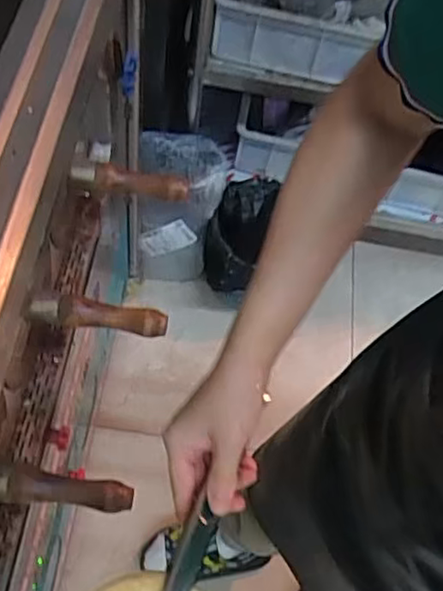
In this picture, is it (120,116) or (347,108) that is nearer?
(347,108)

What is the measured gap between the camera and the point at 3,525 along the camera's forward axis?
661 millimetres

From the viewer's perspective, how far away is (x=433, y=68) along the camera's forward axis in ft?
1.188

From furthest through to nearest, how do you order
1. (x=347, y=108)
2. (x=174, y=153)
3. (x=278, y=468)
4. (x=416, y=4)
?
(x=174, y=153) → (x=278, y=468) → (x=347, y=108) → (x=416, y=4)

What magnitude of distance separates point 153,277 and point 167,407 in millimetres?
341

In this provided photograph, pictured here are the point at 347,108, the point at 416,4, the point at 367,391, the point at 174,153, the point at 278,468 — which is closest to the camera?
the point at 416,4

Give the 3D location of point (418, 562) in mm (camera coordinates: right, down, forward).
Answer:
(178, 243, 560)

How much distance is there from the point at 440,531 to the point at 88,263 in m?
0.569

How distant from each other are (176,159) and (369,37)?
42.4cm

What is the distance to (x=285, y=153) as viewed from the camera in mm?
1468

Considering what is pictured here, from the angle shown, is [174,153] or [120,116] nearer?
[120,116]

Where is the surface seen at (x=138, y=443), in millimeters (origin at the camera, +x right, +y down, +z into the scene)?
(-180, 324, 1339)

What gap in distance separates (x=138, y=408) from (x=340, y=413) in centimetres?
79.2

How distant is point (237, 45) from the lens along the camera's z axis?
1241mm

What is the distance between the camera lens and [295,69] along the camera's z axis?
124.8 cm

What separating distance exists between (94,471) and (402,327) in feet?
2.904

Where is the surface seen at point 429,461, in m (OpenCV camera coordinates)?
(0.159, 0.129, 0.481)

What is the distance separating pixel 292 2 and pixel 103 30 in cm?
52.9

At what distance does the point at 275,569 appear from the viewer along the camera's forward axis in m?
1.232

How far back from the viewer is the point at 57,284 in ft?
2.740

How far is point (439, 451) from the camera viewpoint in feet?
1.520

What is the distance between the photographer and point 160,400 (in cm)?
139.6
